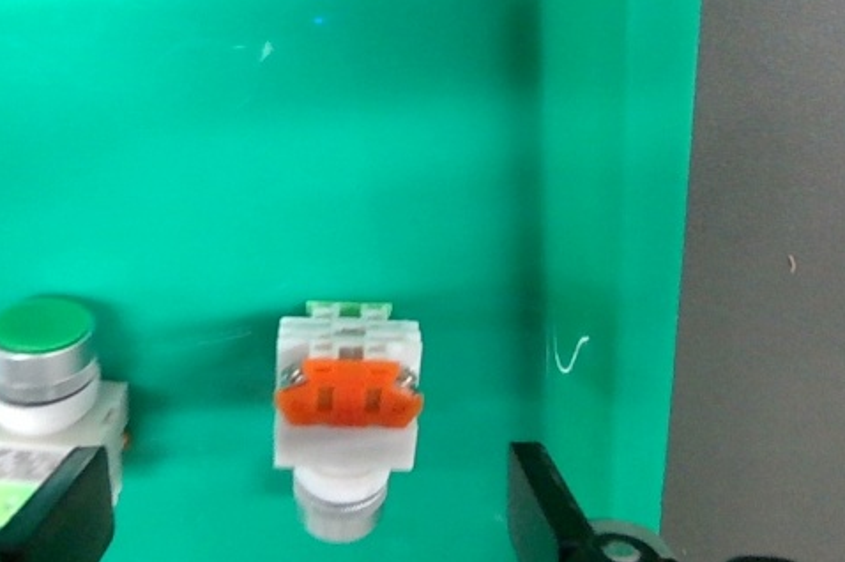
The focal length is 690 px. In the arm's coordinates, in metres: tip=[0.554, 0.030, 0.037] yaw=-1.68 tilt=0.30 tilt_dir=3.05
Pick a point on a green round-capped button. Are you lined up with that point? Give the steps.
Green round-capped button: at (38, 326)
Going straight down, the gripper lands at: (315, 440)
Error right in the picture ≈ -0.075 m
Error up in the picture ≈ 0.029 m
Picture right, in the arm's axes = (cos(yaw), sin(yaw)) = (cos(-1.68), sin(-1.68)) = (-0.109, -0.994)
Picture up, in the arm's axes = (-sin(yaw), cos(yaw)) = (0.994, -0.109)
Move = error right · picture right + error up · picture up = -0.075 · (-0.109, -0.994) + 0.029 · (0.994, -0.109) = (0.037, 0.071) m
Goal = tip + move = (0.554, 0.030) + (0.037, 0.071) = (0.591, 0.101) m
Length of the move = √(0.037² + 0.071²) = 0.080 m
Lined up (within 0.02 m)? 0.080 ≥ 0.02, so no
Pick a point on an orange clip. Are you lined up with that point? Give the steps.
Orange clip: at (347, 393)
Going straight down, the gripper lands at: (315, 440)
Error right in the picture ≈ 0.008 m
Error up in the picture ≈ 0.015 m
Picture right, in the arm's axes = (cos(yaw), sin(yaw)) = (cos(-1.68), sin(-1.68)) = (-0.109, -0.994)
Picture up, in the arm's axes = (-sin(yaw), cos(yaw)) = (0.994, -0.109)
Move = error right · picture right + error up · picture up = 0.008 · (-0.109, -0.994) + 0.015 · (0.994, -0.109) = (0.014, -0.010) m
Goal = tip + move = (0.554, 0.030) + (0.014, -0.010) = (0.568, 0.020) m
Length of the move = √(0.014² + (-0.010)²) = 0.017 m
Lined up (within 0.02 m)? 0.017 < 0.02, so yes
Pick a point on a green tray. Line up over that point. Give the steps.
Green tray: at (198, 78)
Going straight down, the gripper lands at: (315, 440)
Error right in the picture ≈ -0.026 m
Error up in the picture ≈ 0.092 m
Picture right, in the arm's axes = (cos(yaw), sin(yaw)) = (cos(-1.68), sin(-1.68)) = (-0.109, -0.994)
Picture up, in the arm's axes = (-sin(yaw), cos(yaw)) = (0.994, -0.109)
Move = error right · picture right + error up · picture up = -0.026 · (-0.109, -0.994) + 0.092 · (0.994, -0.109) = (0.094, 0.016) m
Goal = tip + move = (0.554, 0.030) + (0.094, 0.016) = (0.648, 0.046) m
Length of the move = √(0.094² + 0.016²) = 0.095 m
Lined up to begin with (within 0.02 m)? 0.095 ≥ 0.02, so no
